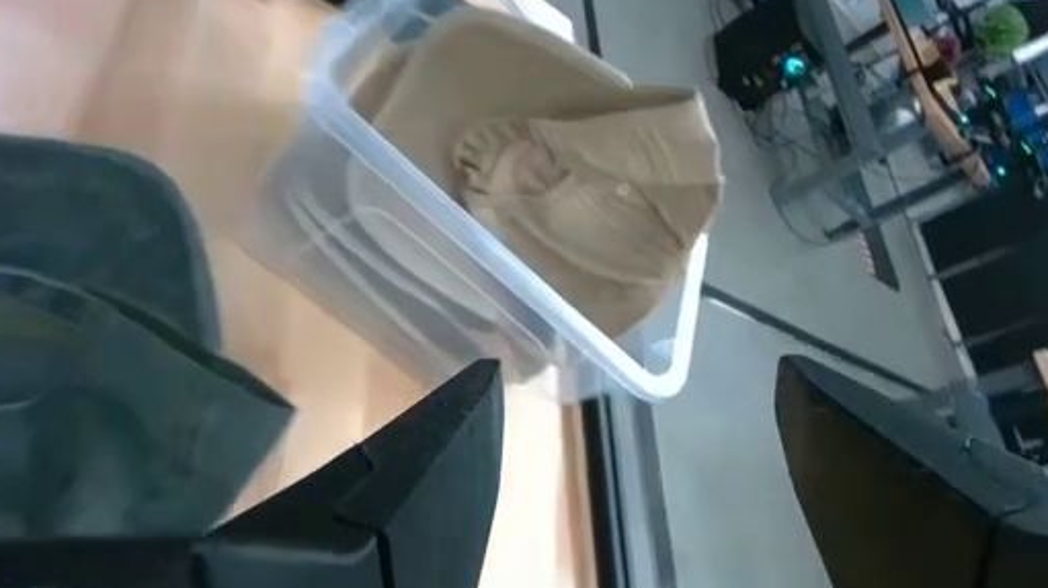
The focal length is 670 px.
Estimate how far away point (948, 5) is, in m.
3.481
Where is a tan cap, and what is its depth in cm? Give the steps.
Location: (569, 152)
Endpoints: (438, 23), (690, 249)
Size in the image = √((690 − 438)² + (249 − 23)²) = 338 px
Physical size ≈ 20.1 cm
Distance from the camera = focal length × physical size / size in the image = 670 × 20.1 / 338 = 39.8 cm
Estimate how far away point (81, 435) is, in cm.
27.8
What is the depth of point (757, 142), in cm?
362.3
